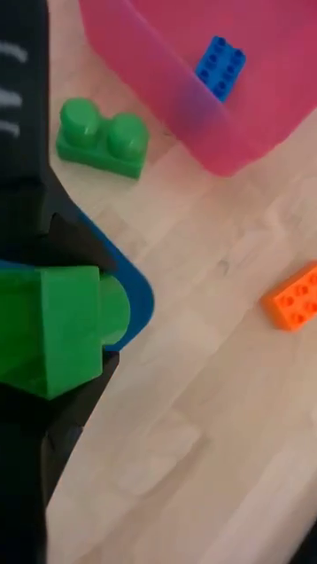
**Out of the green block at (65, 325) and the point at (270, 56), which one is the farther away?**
The point at (270, 56)

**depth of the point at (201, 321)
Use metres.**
0.223 m

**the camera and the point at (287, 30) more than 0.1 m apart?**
Yes

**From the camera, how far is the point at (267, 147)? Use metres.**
0.181 m

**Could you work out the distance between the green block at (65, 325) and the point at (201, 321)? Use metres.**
0.164 m

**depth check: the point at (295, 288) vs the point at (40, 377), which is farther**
The point at (295, 288)

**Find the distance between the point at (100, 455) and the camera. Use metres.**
0.198 m

